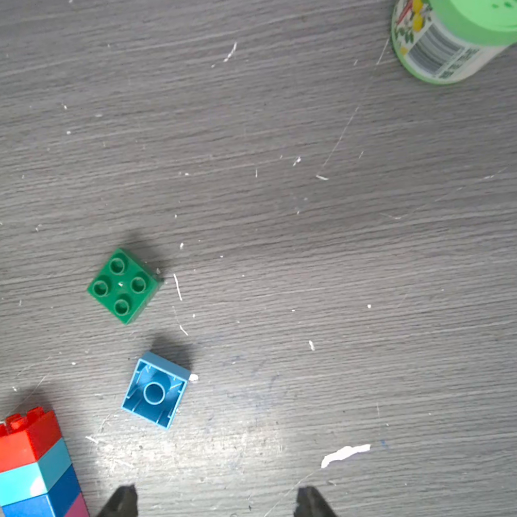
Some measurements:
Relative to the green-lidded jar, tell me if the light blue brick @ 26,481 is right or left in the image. left
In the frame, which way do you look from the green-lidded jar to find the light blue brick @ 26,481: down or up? down
